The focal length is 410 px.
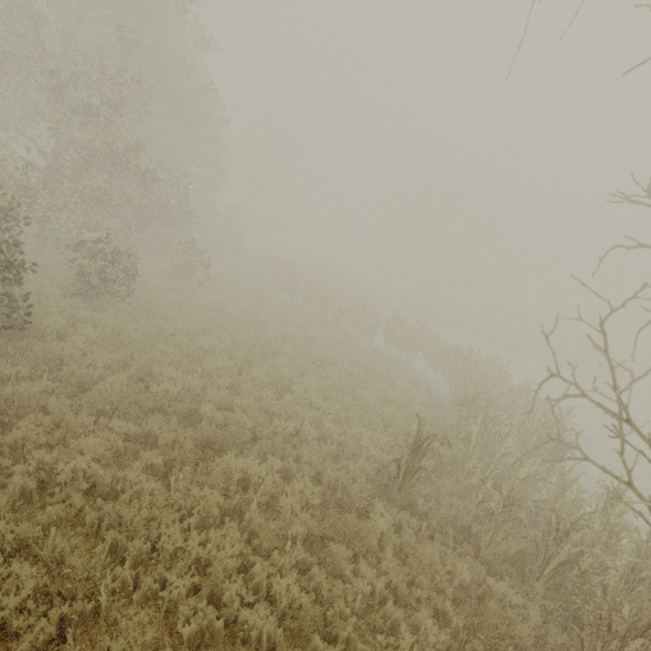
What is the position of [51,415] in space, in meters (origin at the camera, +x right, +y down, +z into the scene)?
(-5.04, 1.65, 7.28)

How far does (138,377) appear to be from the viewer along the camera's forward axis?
1014cm

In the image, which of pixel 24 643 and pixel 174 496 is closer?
pixel 24 643

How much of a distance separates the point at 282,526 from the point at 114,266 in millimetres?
10857

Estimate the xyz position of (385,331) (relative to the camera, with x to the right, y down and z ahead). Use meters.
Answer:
(3.16, 0.36, 22.06)

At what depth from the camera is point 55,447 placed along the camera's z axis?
20.8 feet

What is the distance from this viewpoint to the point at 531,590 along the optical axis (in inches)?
251

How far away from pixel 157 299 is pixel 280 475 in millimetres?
9991

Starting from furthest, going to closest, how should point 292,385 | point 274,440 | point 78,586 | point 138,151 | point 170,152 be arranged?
point 170,152 → point 138,151 → point 292,385 → point 274,440 → point 78,586

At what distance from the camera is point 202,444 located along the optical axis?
25.5ft

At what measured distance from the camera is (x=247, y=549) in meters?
5.63

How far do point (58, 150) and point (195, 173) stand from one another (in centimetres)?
1015

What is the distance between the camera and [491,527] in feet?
24.1

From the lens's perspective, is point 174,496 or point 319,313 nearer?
point 174,496

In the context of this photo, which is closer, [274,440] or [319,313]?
[274,440]

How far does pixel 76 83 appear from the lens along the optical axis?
47.3ft

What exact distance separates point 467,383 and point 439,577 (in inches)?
382

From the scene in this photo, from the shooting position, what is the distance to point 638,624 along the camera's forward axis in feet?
17.1

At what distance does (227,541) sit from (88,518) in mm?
1913

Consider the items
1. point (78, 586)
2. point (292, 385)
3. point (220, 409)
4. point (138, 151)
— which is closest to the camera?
point (78, 586)
